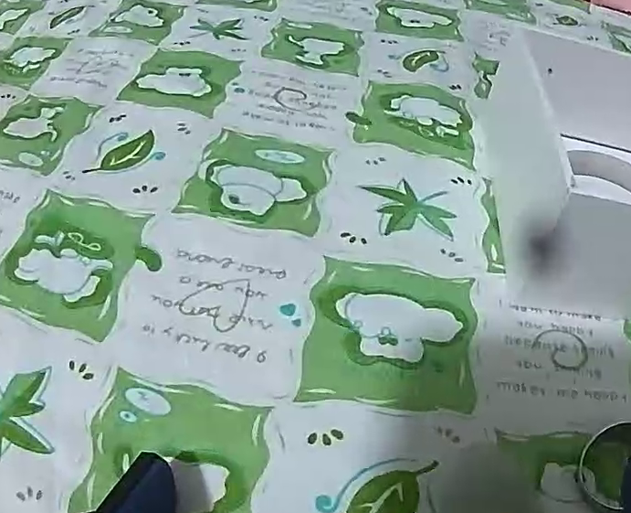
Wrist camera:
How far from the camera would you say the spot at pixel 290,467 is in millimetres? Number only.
119
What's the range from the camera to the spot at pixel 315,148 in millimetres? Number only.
192
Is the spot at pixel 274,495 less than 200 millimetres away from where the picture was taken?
yes
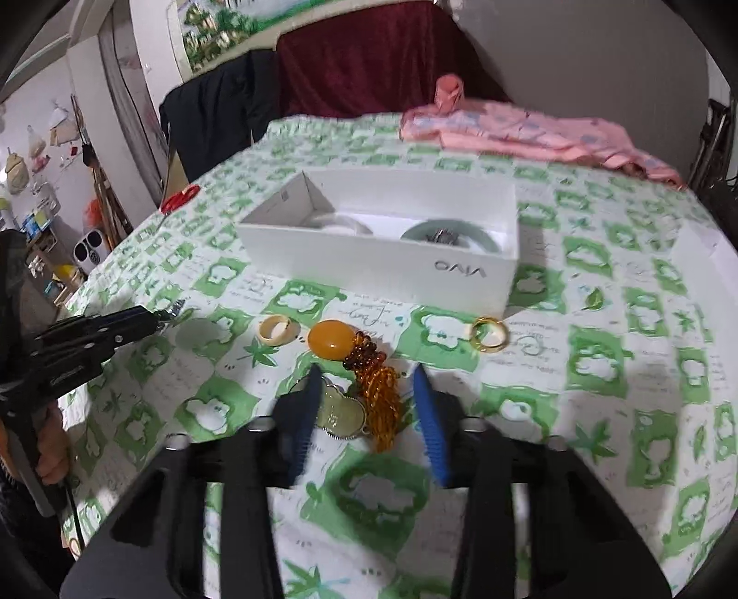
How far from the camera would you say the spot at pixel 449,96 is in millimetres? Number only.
432
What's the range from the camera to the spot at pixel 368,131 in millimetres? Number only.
447
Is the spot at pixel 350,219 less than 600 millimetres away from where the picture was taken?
yes
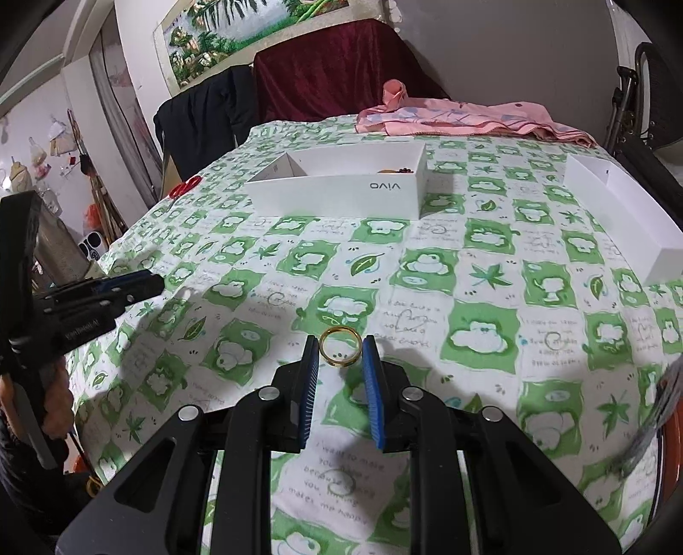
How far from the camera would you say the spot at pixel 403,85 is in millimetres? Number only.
514
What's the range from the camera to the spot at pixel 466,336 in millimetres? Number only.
134
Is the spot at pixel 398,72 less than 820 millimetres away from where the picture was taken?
yes
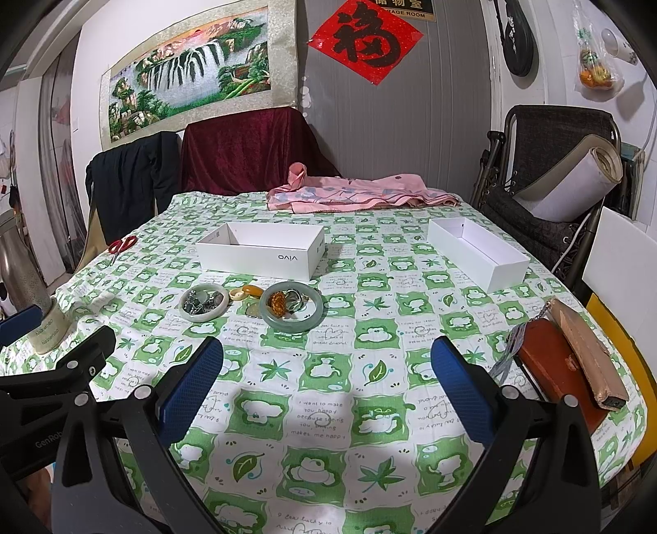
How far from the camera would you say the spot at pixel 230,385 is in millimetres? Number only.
192
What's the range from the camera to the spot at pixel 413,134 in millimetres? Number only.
836
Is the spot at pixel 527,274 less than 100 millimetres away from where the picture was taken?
no
